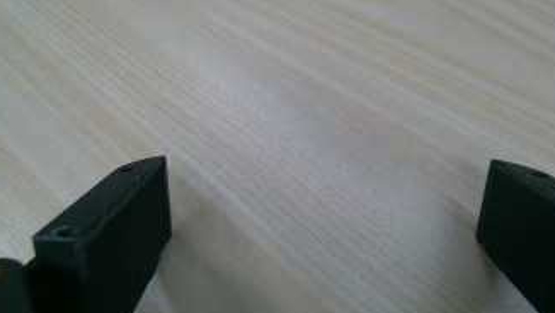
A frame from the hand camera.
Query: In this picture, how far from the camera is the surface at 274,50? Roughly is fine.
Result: Roughly 0.13 metres.
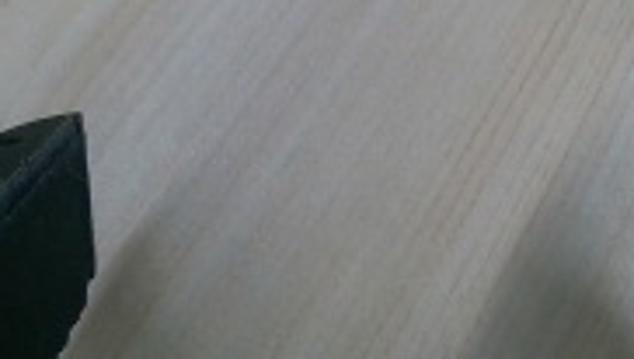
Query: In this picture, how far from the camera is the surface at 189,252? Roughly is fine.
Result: Roughly 0.11 metres.
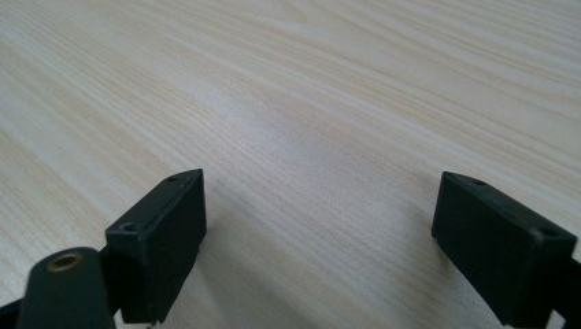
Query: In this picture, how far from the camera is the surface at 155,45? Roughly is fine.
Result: Roughly 0.15 metres.
